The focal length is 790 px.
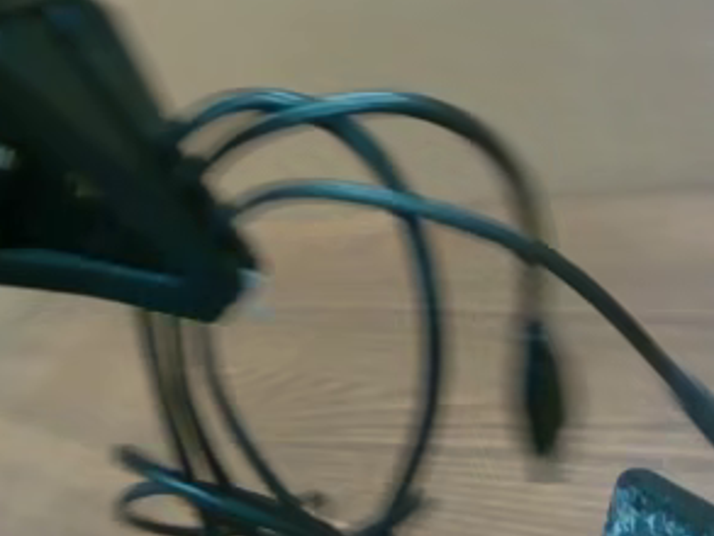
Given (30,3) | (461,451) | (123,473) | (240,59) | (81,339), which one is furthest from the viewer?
(81,339)

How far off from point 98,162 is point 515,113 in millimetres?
598

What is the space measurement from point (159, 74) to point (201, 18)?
120 mm

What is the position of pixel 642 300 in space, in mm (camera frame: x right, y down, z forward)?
(193, 21, 586)

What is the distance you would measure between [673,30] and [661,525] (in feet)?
1.93

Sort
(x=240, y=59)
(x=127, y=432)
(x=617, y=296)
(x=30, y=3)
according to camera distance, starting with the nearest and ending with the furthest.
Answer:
1. (x=30, y=3)
2. (x=617, y=296)
3. (x=127, y=432)
4. (x=240, y=59)

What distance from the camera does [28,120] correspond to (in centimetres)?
15.3

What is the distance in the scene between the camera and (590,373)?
0.55 m

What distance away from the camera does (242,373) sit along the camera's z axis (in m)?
0.70

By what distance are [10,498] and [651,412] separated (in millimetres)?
526

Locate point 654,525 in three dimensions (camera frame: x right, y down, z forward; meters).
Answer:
(0.031, 0.027, 0.092)

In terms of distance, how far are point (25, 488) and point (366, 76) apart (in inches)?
19.70

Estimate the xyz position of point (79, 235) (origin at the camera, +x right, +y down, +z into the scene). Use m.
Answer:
(-0.065, -0.008, 0.177)

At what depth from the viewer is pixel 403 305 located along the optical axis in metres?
0.70

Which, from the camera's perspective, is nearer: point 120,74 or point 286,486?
point 120,74

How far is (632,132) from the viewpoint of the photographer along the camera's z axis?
67.3cm

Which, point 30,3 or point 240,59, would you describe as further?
point 240,59

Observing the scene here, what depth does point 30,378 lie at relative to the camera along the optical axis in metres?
0.87

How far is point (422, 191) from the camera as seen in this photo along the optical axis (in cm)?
82.6

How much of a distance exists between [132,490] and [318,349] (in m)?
0.20

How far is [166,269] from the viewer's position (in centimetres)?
17.7

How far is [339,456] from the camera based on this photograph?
56.8 centimetres

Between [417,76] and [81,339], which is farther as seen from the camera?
[81,339]
